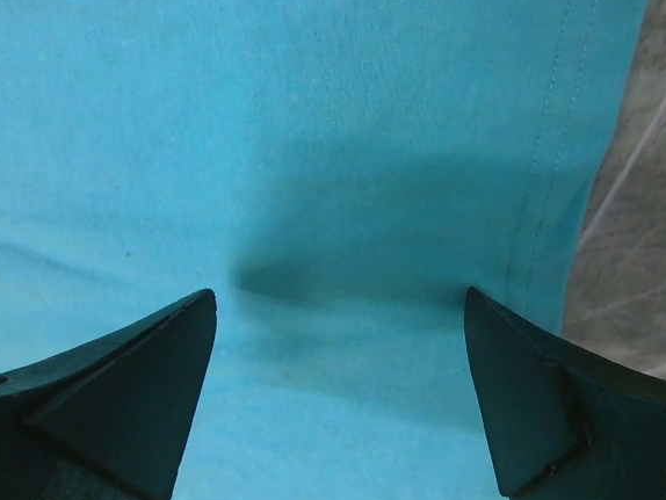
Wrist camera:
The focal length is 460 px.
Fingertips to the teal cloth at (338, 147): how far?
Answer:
0.049 meters
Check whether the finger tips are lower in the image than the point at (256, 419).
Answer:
no
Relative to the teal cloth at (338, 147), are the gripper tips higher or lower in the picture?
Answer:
lower
